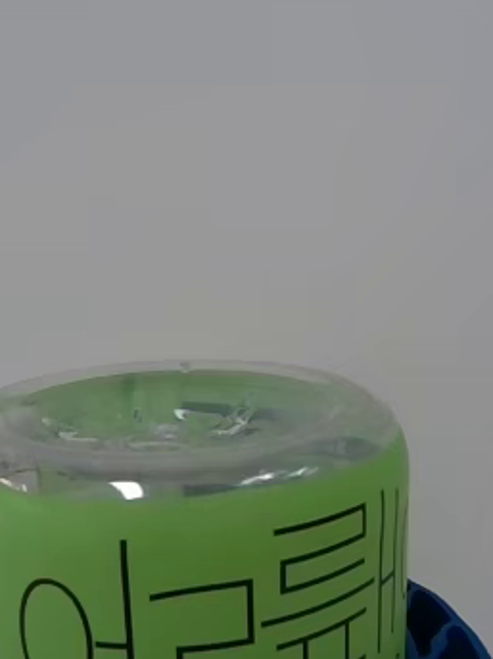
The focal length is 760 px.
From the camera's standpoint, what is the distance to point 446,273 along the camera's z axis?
0.28m

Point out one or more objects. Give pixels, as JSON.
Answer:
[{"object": "green-labelled bottle", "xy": [169, 640]}]

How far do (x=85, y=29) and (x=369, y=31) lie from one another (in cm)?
11.2

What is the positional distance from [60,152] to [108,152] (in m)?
0.02

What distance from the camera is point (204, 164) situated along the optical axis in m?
0.28

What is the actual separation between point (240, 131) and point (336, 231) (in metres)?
0.05

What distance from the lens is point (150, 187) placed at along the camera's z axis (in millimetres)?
283

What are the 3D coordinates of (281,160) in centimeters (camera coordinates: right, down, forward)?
(1.3, -6.4, 28.6)

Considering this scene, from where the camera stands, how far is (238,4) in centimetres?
29.9

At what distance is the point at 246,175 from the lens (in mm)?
285

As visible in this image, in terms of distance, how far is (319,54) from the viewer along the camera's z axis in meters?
0.29

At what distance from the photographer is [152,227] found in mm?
280

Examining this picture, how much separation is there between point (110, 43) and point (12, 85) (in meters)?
0.04

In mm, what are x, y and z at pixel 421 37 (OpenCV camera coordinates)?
(67, -113, 297)

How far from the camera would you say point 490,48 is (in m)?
0.30
